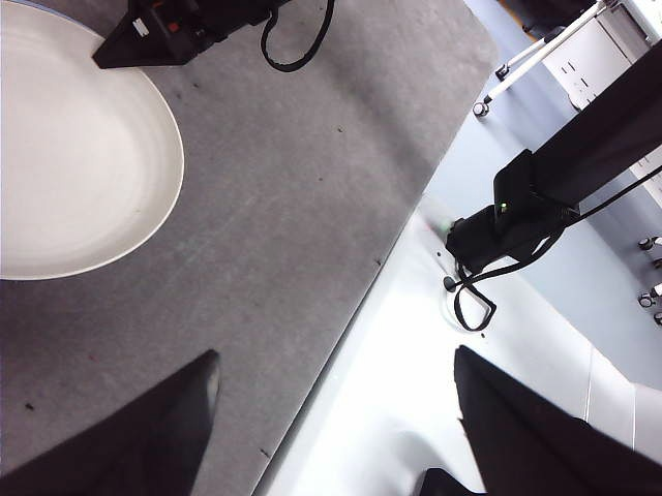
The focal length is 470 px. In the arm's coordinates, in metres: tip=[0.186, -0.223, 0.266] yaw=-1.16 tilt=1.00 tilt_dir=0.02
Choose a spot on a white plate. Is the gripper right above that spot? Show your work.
White plate: pixel (72, 155)
Where the gripper would land: (152, 463)
Gap right in the image ≈ -0.098 m
Gap up in the image ≈ 0.196 m
Image right, in the arm's axes = (cos(yaw), sin(yaw)) = (cos(-1.16), sin(-1.16)) = (0.399, -0.917)
Image up, in the arm's axes = (-sin(yaw), cos(yaw)) = (0.917, 0.399)
Move = gap right × image right + gap up × image up = -0.098 × (0.399, -0.917) + 0.196 × (0.917, 0.399) = (0.141, 0.168) m
New position = tip + move = (0.186, -0.223) + (0.141, 0.168) = (0.327, -0.055) m
Distance to move = √(0.141² + 0.168²) = 0.219 m
Lined up (within 0.02 m)? 0.219 ≥ 0.02, so no
